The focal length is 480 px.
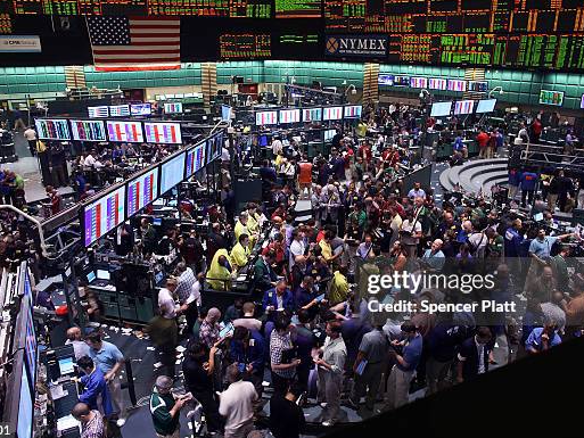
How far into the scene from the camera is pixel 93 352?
19.8 feet

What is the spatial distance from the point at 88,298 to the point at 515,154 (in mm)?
12601

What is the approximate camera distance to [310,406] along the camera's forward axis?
266 inches

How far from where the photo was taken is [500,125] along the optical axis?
75.9 feet

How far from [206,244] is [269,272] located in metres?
1.89

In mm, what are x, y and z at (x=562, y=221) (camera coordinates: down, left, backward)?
(65, -7807, -13776)

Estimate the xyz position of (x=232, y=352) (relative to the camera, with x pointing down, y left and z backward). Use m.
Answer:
(1.78, 0.79, -6.40)

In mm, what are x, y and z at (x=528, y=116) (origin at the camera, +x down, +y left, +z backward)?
(-5110, -11810, -23788)

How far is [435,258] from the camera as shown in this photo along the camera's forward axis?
891cm

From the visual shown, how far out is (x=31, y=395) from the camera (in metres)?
4.60

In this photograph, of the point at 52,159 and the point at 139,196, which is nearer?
the point at 139,196

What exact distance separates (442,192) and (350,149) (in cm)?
356

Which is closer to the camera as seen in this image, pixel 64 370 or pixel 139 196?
pixel 64 370

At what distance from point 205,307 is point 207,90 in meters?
25.7

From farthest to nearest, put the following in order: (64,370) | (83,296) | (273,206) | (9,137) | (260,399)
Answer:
(9,137)
(273,206)
(83,296)
(260,399)
(64,370)

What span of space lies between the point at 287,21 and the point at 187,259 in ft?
85.1

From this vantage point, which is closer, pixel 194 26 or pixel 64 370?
pixel 64 370

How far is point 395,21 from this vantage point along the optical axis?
26748 mm

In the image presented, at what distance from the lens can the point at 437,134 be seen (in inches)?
831

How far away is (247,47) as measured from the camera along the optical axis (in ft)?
103

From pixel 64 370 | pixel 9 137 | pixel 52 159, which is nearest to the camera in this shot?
pixel 64 370

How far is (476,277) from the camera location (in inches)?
343

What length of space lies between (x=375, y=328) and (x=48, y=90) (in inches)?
1063
